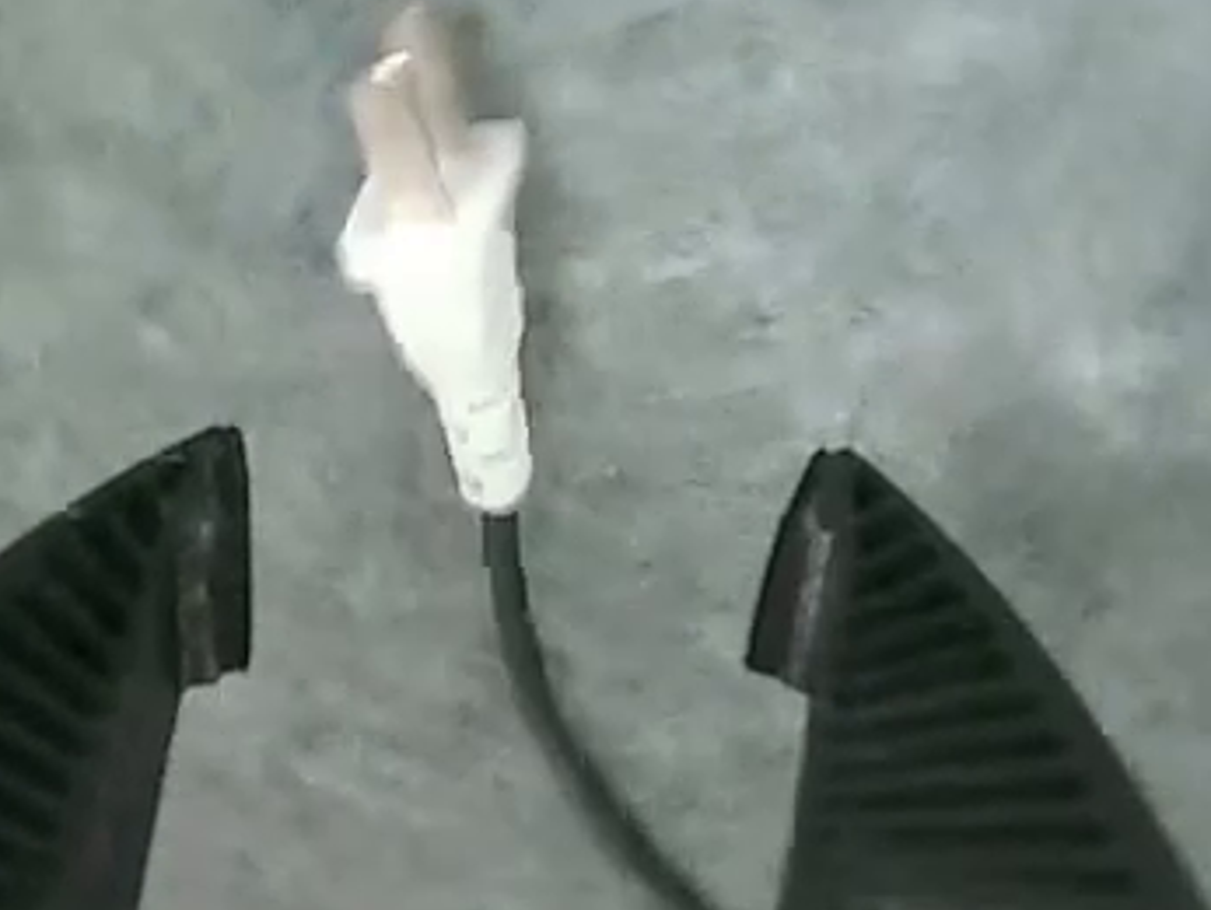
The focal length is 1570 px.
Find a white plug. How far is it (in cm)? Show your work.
Location: (428, 246)
Edges: (341, 263), (516, 259)
Apparent size = √((516 - 341)² + (263 - 259)²) = 175 px
Real size ≈ 1.8 cm
Distance = focal length · real size / apparent size = 1570 · 1.8 / 175 = 16.1 cm
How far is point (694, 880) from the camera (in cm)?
20.5
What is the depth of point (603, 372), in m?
0.173
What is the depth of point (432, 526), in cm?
18.7
